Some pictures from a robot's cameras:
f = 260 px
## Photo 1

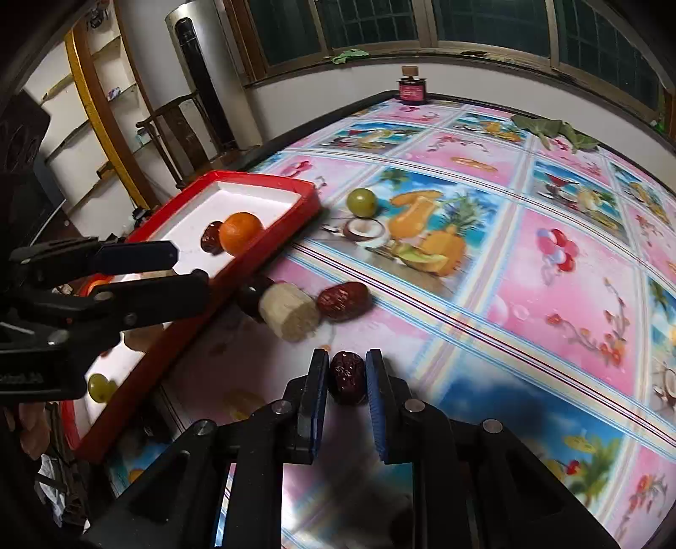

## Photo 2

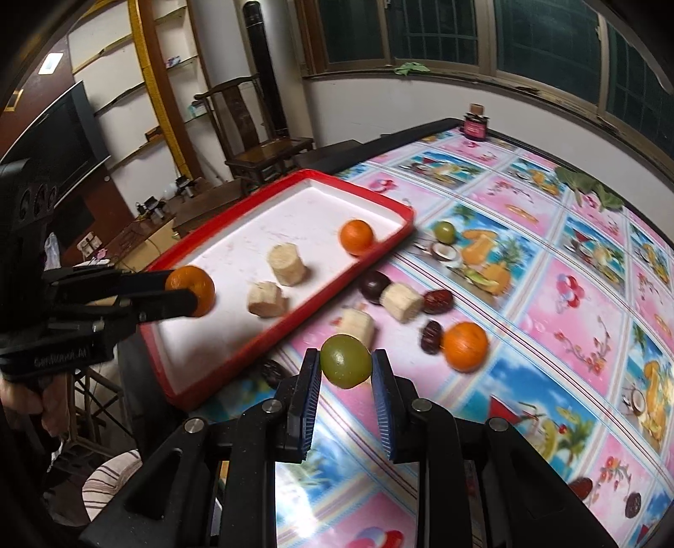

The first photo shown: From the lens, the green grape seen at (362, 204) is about 7.7in away.
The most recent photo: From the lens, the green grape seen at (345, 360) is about 4.4in away.
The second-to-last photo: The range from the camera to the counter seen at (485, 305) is 5.4in.
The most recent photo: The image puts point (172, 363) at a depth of 8.2in.
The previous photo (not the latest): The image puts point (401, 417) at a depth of 2.9in.
